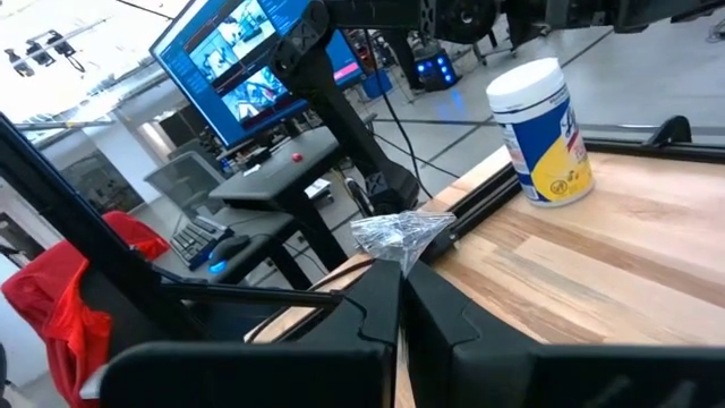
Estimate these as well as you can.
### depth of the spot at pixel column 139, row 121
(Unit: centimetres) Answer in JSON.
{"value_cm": 470.1}

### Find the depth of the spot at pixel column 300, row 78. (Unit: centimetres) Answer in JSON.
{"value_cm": 51.0}

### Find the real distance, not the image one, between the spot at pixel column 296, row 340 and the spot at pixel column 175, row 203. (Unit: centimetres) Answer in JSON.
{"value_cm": 240.2}

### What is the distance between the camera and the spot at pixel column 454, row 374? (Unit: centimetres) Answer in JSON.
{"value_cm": 5.7}

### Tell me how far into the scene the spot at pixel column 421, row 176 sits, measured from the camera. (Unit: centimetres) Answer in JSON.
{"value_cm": 318.9}

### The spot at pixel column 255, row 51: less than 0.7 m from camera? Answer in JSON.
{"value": false}

